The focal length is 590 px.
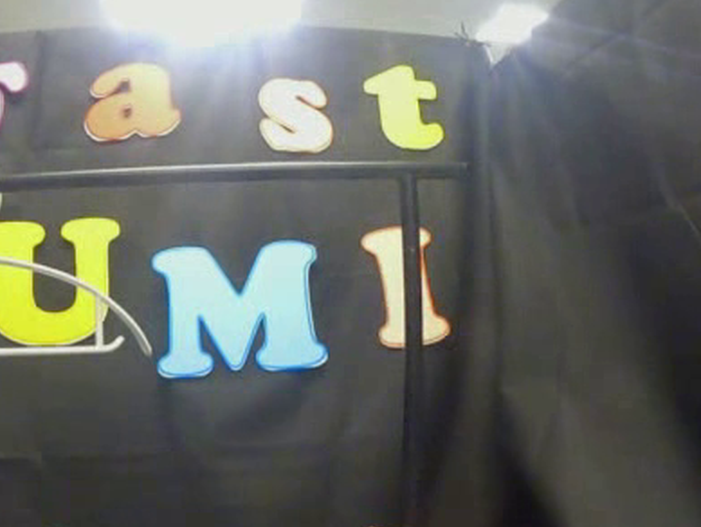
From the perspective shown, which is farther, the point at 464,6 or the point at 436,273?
the point at 464,6

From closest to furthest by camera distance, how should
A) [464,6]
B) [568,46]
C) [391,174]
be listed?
[391,174], [568,46], [464,6]

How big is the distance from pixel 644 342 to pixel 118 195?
1081 millimetres

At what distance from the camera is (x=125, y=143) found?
3.914ft

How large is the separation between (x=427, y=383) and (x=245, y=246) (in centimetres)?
52.3

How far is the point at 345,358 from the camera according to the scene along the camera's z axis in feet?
3.96

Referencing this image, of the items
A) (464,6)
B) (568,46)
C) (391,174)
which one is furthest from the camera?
(464,6)

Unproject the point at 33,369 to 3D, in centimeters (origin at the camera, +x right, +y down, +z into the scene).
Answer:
(-62.2, 24.2, 100.5)

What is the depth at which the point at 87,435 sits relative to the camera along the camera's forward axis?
1011mm

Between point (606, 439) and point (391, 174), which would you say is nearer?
point (391, 174)

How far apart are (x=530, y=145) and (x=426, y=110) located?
309mm

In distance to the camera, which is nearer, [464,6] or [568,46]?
[568,46]

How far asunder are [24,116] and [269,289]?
2.393 feet

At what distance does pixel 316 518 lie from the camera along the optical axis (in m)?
1.10

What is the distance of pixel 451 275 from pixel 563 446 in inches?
20.31

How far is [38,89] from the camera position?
116.4 centimetres

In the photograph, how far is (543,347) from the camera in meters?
1.13

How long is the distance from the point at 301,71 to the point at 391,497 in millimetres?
1158

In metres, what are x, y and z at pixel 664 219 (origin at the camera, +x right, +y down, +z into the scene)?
(0.526, -0.082, 0.857)

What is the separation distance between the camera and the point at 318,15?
10.123 feet

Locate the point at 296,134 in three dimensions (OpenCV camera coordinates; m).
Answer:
(-0.119, -0.343, 1.326)

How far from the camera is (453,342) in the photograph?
4.213 feet

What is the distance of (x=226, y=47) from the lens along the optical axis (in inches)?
53.15
